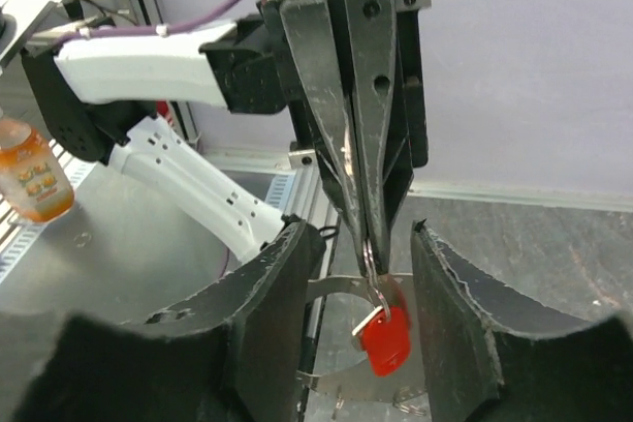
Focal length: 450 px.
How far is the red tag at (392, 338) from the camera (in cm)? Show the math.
Real size ≈ 2.0 cm
Opposite edges: (365, 351), (408, 331)
Apparent size = √((408 - 365)² + (351 - 331)²) = 47 px
Depth = focal length · real size / apparent size = 450 · 2.0 / 47 = 19.1 cm
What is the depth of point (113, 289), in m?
0.631
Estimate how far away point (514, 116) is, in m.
0.739
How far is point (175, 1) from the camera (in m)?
0.658
